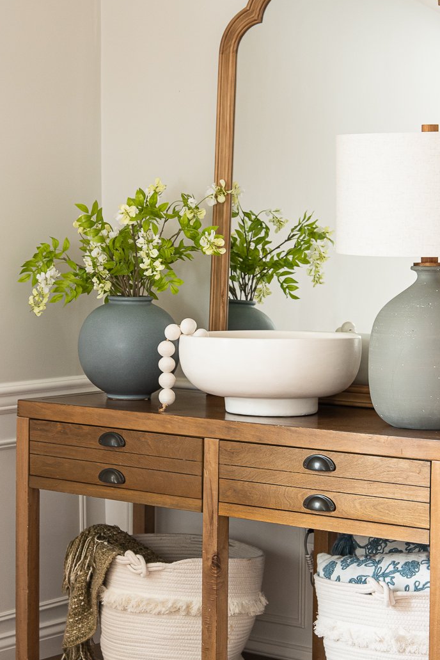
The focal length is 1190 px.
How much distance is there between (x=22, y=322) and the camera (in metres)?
3.62

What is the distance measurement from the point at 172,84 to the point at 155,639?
166 cm

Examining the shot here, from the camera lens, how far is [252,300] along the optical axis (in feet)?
11.2

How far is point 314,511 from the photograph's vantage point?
2763 mm

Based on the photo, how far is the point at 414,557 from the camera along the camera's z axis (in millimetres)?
2841

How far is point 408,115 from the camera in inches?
123

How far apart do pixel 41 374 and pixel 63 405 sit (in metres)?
0.47

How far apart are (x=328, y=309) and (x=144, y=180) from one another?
0.85m

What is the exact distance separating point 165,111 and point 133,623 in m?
1.54

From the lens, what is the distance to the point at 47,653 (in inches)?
146

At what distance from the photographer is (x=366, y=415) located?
307cm

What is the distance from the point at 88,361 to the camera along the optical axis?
335cm

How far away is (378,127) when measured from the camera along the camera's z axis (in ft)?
10.4

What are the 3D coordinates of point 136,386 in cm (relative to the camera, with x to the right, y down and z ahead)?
(-23, 16, 333)

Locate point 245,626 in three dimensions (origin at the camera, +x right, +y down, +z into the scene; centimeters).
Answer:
(7, 79, 321)

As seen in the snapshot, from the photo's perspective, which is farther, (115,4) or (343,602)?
(115,4)

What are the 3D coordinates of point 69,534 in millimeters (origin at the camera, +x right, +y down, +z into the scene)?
(-479, 651, 3805)

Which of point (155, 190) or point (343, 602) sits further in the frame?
point (155, 190)

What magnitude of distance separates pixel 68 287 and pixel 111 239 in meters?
0.18

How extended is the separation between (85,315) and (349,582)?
1.40 metres
